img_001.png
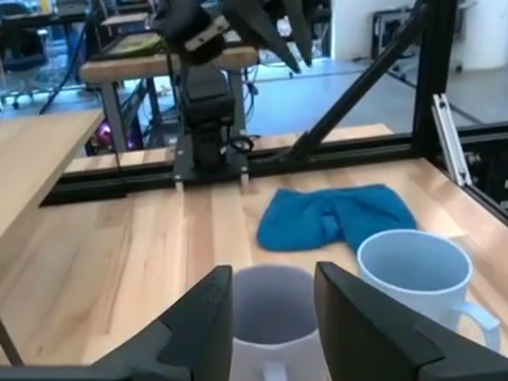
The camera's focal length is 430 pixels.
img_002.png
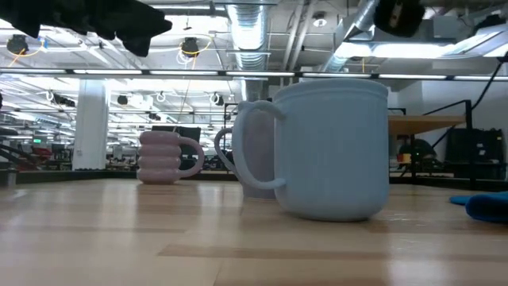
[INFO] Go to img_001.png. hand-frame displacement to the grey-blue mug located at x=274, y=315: right: 2.4 cm / down: 14.5 cm / forward: 20.2 cm
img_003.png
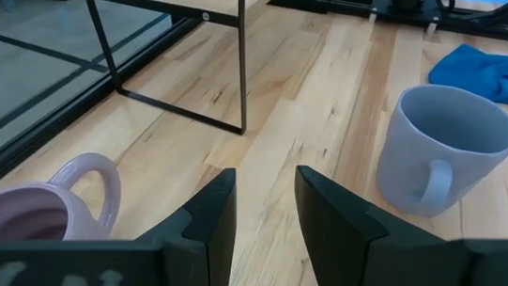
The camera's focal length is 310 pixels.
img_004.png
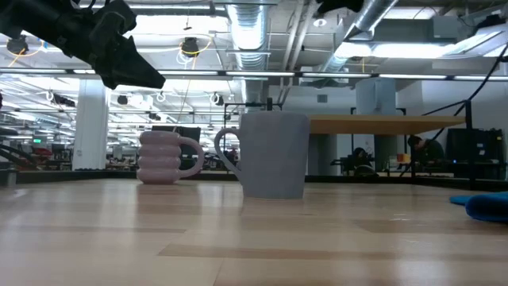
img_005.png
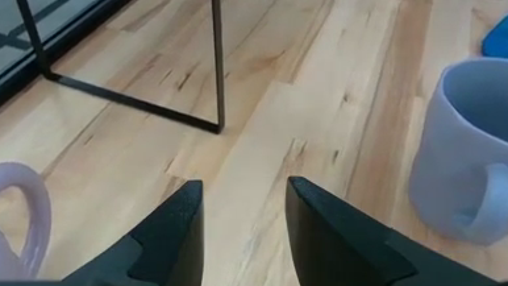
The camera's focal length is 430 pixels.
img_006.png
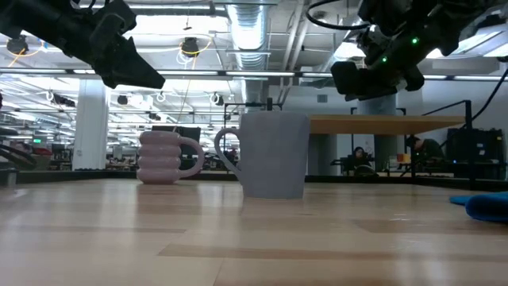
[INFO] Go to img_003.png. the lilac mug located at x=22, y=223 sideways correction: left: 15.3 cm
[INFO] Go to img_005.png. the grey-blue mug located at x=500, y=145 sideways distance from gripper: right: 14.5 cm
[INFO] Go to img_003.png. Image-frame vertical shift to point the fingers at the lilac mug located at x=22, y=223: down
